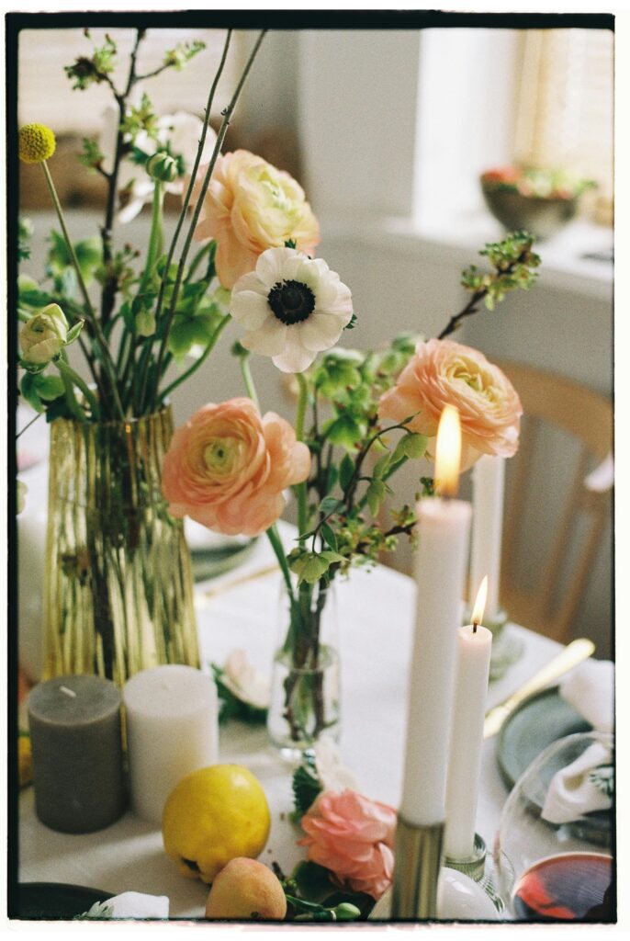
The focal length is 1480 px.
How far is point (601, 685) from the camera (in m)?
1.058
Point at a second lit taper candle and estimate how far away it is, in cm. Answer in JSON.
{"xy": [436, 632], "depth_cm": 60.9}
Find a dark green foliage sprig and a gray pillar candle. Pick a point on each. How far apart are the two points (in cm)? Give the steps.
Dark green foliage sprig: at (372, 440), depth ≈ 88.2 cm
Gray pillar candle: at (77, 753), depth ≈ 95.0 cm
Offset in the image plane ≈ 27.2 cm
Depth offset = 95.0 - 88.2 = 6.8 cm
Total distance = sqrt(offset in the image plane^2 + depth offset^2) = sqrt(27.2^2 + 6.8^2) = 28.0 cm
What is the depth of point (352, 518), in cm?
92.4
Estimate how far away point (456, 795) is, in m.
0.763
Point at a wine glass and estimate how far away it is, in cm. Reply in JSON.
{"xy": [557, 849], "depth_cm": 88.5}
